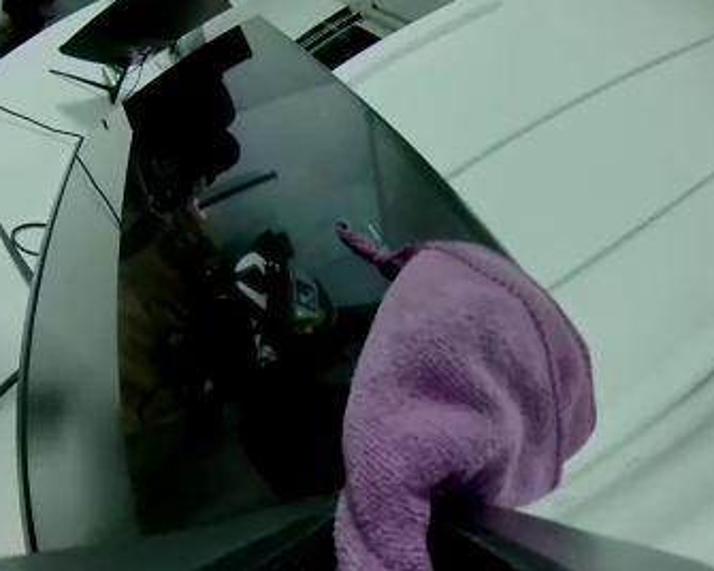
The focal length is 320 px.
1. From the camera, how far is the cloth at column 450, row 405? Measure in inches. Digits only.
3.2
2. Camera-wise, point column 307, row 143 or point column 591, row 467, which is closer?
point column 307, row 143
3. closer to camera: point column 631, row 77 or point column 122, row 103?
point column 631, row 77
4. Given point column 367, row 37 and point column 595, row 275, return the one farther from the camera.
point column 367, row 37
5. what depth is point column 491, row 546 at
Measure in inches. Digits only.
2.2
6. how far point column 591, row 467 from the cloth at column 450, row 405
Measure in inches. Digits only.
16.1
